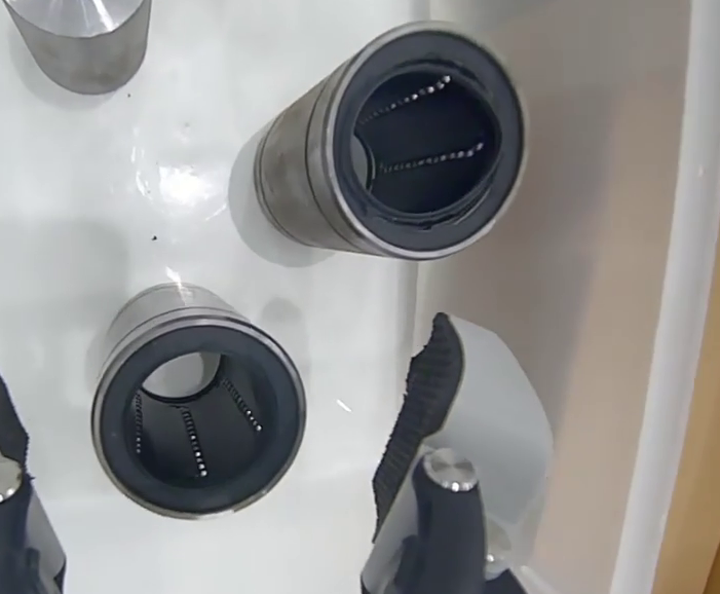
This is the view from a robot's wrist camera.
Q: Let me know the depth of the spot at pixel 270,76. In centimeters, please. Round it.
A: 17
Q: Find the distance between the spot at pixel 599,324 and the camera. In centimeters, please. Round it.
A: 13
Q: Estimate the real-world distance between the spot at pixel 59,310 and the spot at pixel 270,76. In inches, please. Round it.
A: 4
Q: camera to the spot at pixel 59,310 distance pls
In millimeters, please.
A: 153
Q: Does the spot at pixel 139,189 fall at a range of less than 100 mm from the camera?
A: no
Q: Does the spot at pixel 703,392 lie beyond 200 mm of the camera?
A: yes
